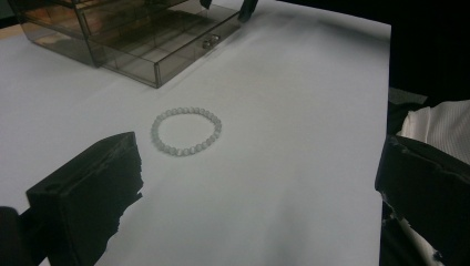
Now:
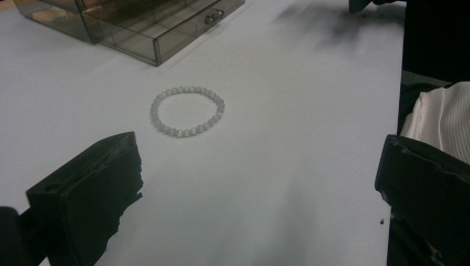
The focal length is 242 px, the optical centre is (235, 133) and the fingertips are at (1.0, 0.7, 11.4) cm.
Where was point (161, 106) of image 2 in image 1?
[162, 126]
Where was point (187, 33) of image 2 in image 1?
[186, 57]
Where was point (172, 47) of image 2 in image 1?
[171, 70]
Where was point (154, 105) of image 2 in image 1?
[155, 126]
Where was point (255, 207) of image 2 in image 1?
[251, 219]
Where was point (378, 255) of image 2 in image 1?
[371, 259]
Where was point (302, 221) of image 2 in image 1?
[296, 229]
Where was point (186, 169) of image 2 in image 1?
[186, 185]
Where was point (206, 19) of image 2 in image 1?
[204, 44]
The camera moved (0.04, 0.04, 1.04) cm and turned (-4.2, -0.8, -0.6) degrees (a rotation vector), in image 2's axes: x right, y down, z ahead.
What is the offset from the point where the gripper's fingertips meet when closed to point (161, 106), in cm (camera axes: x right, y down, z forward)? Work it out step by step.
Same point in image 1: (162, 126)
Lens distortion: small
Corrected for the turn = (162, 126) rotated by (4.2, 0.8, 0.6) degrees = (165, 107)
Parallax in x = 165 - 161 = 4 px, too small to triangulate
Estimated depth ≈ 21.9 cm
Right of the camera = (x - centre x) · depth / focal length = (161 - 235) · 21.9 / 242 = -6.7 cm
Down from the camera = (y - centre y) · depth / focal length = (106 - 133) · 21.9 / 242 = -2.4 cm
Offset = (right, down, depth) - fingertips = (-6.7, -2.4, 21.9) - (1.0, 0.7, 11.4) = (-7.7, -3.1, 10.5) cm
Between the fingers? no
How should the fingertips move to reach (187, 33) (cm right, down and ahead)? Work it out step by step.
Same point in image 1: (186, 57)
Lens distortion: small
Corrected for the turn = (186, 57) rotated by (4.2, 0.8, 0.6) degrees = (189, 37)
Parallax in y = 37 - 33 = 4 px, too small to triangulate
Estimated depth ≈ 28.4 cm
Right of the camera = (x - centre x) · depth / focal length = (187 - 235) · 28.4 / 242 = -5.6 cm
Down from the camera = (y - centre y) · depth / focal length = (33 - 133) · 28.4 / 242 = -11.7 cm
Offset = (right, down, depth) - fingertips = (-5.6, -11.7, 28.4) - (1.0, 0.7, 11.4) = (-6.6, -12.4, 17.0) cm
Between the fingers? no
